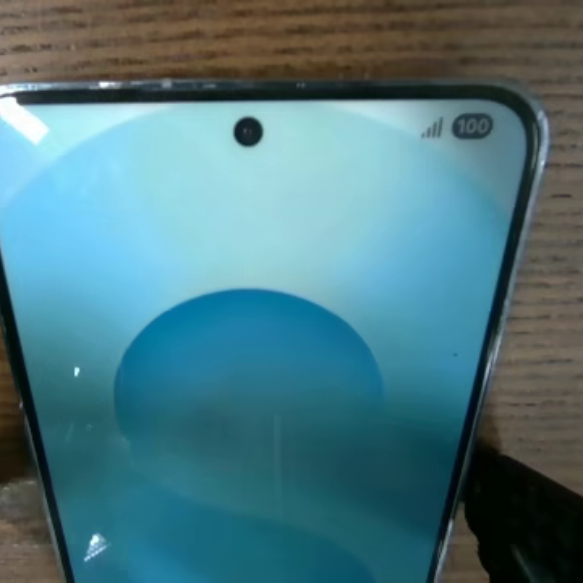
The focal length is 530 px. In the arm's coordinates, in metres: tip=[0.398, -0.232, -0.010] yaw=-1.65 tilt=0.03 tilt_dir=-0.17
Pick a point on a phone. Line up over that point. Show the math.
Phone: pixel (251, 234)
Spot straight below the gripper: (227, 478)
Error right in the image ≈ 0.003 m
Error up in the image ≈ 0.048 m
Image right, in the arm's axes = (cos(yaw), sin(yaw)) = (cos(-1.65), sin(-1.65)) = (-0.079, -0.997)
Image up, in the arm's axes = (-sin(yaw), cos(yaw)) = (0.997, -0.079)
Move = error right × image right + error up × image up = 0.003 × (-0.079, -0.997) + 0.048 × (0.997, -0.079) = (0.048, -0.007) m
Goal = tip + move = (0.398, -0.232) + (0.048, -0.007) = (0.446, -0.239) m
Distance to move = √(0.048² + (-0.007)²) = 0.049 m
Lined up already (within 0.02 m)? 0.049 ≥ 0.02, so no
